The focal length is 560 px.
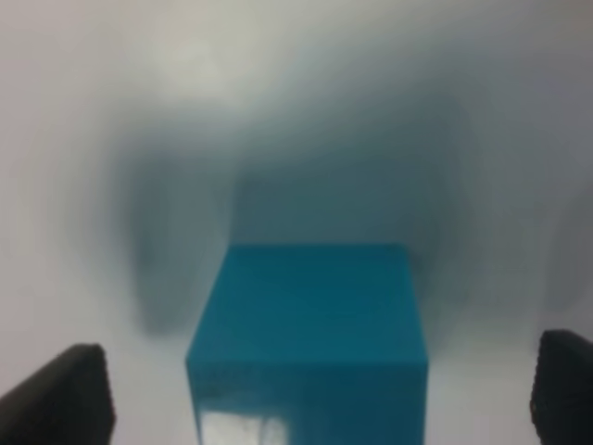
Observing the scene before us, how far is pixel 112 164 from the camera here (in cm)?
12.4

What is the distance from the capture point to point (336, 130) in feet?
0.386

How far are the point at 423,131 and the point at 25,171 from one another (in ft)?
0.286

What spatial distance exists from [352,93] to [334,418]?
62 mm

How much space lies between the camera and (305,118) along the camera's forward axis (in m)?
0.117

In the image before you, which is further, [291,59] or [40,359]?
[40,359]

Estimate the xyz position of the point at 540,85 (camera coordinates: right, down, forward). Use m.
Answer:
(0.047, -0.027, 0.111)

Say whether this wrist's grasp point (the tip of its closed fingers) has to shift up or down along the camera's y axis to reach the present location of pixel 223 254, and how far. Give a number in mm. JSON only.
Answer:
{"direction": "up", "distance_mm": 23}

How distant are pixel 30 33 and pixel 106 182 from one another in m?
0.033

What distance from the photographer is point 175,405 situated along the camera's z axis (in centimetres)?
15.3

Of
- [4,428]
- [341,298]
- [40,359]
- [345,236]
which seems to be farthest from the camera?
[40,359]

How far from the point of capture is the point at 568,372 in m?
0.105

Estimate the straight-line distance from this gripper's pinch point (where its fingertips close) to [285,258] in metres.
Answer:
0.023

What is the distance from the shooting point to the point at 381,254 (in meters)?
0.125

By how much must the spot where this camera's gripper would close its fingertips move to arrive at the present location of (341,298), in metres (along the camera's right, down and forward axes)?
(0.006, -0.016, -0.013)

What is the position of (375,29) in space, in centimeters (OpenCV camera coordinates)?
(1.5, -3.7, 10.9)

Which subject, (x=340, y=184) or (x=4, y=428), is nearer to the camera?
(x=4, y=428)

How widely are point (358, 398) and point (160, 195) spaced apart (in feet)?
0.207

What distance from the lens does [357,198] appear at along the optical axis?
0.124m

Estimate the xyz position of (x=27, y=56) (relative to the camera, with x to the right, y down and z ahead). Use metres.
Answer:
(-0.055, -0.034, 0.115)

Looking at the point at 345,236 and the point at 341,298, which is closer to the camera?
the point at 341,298

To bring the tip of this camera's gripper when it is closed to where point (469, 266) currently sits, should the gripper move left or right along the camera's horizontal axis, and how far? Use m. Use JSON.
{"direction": "right", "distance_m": 0.036}

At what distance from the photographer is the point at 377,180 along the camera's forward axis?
122mm

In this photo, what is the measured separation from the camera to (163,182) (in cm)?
12.5

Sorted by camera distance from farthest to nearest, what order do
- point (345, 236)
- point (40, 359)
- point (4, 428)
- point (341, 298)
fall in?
point (40, 359) → point (345, 236) → point (341, 298) → point (4, 428)

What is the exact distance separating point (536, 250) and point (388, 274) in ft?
0.119

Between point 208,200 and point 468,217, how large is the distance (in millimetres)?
58
